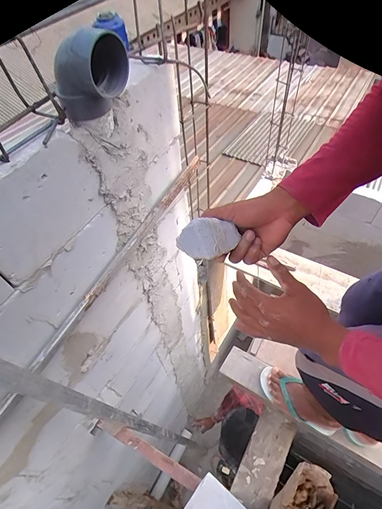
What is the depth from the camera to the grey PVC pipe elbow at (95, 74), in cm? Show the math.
Edge pixels: (91, 26), (91, 120)
Real size across the view ≈ 16.8 cm
Size in the image = 120 - 26 = 94 px
Focal length ≈ 300 px
Distance from the camera = focal length × real size / size in the image = 300 × 16.8 / 94 = 53.6 cm
